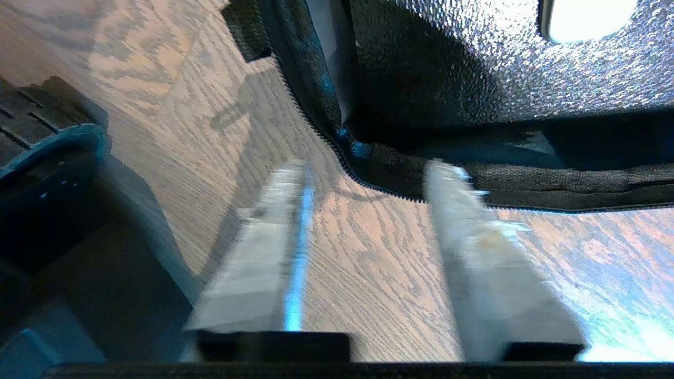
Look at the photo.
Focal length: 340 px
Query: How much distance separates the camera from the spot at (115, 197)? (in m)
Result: 0.403 m.
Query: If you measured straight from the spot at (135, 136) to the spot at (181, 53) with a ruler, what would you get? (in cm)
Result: 11.1 cm.
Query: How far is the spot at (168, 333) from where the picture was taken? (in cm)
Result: 36.4 cm.
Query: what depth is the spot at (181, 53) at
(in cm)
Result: 29.7 cm.
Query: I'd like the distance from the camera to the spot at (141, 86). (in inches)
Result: 12.6 in.
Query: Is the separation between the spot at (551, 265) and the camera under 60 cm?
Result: Yep.
